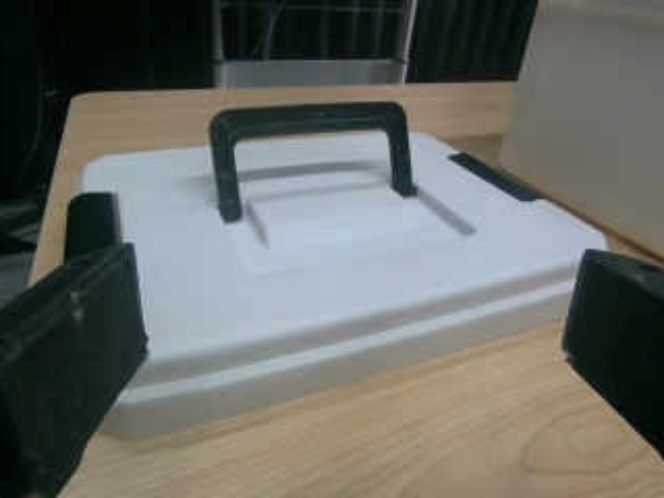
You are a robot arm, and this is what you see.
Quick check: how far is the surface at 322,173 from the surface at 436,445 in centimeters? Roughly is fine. 16 centimetres
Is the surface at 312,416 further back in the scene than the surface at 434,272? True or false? false
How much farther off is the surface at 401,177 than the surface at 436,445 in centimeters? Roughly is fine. 10 centimetres
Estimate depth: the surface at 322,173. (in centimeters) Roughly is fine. 26 centimetres
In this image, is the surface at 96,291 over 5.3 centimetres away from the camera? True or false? true
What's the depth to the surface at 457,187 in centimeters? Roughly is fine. 26 centimetres
